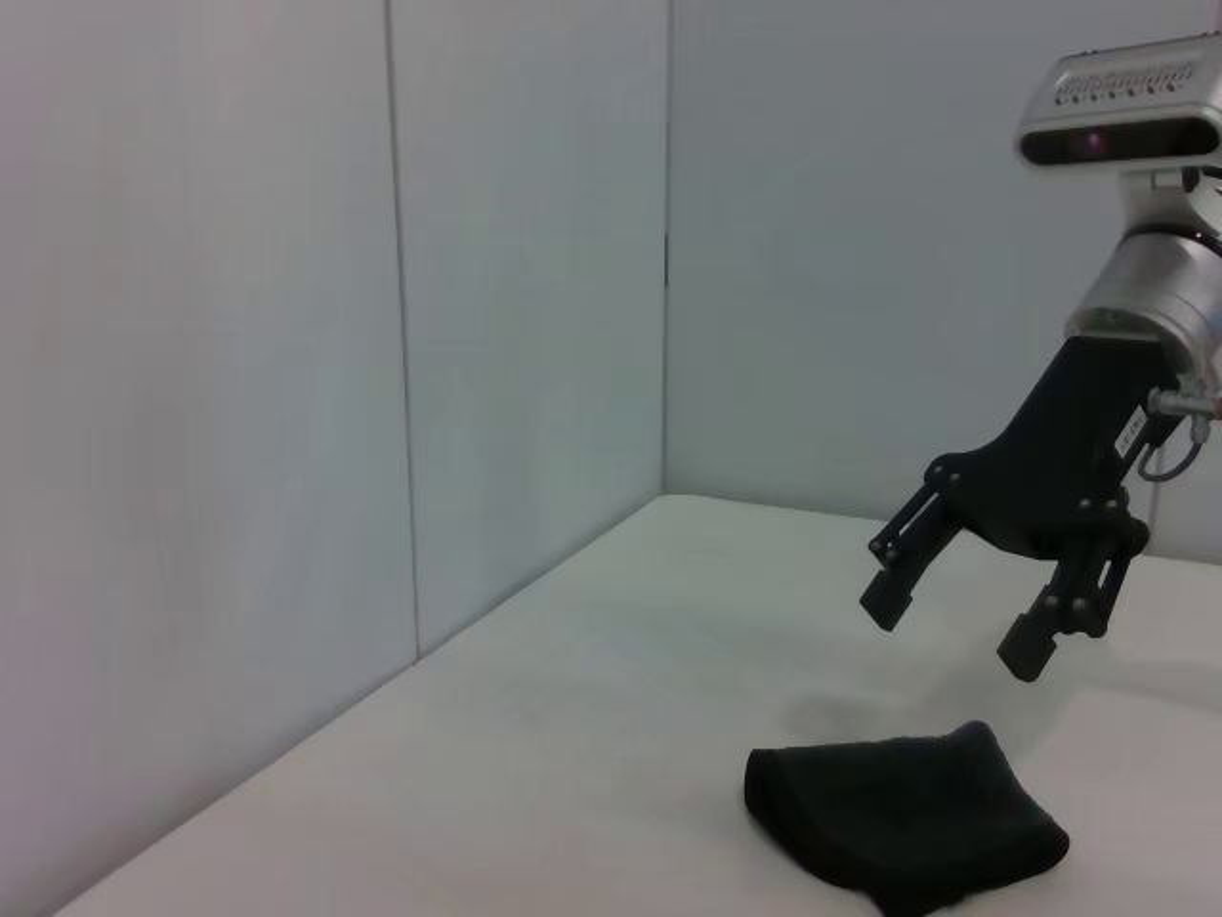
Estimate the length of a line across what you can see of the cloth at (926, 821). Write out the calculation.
True size ≈ 12.1 cm
Endpoints: (775, 842), (1039, 807)
Apparent size = √((1039 - 775)² + (842 - 807)²) = 266 px
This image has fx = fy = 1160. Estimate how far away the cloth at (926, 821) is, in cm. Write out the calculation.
Distance = focal length · true size / apparent size = 1160 · 12.1 / 266 = 52.8 cm
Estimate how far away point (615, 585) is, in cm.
81.7
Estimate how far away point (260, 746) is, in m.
0.59
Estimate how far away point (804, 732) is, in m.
0.62
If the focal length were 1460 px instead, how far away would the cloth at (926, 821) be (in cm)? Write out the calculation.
Distance = focal length · true size / apparent size = 1460 · 12.1 / 266 = 66.4 cm
